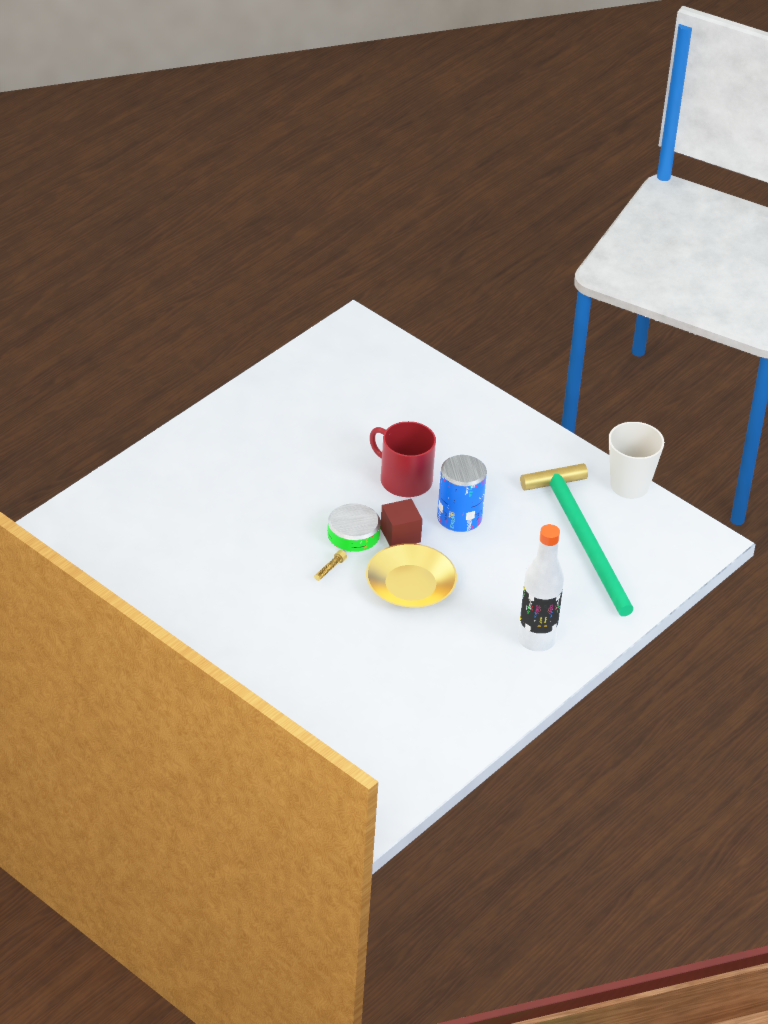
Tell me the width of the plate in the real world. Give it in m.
0.14m
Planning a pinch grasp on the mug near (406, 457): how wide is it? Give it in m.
0.09m
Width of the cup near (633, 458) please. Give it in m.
0.08m
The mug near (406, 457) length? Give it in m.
0.12m
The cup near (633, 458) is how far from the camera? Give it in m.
4.47m
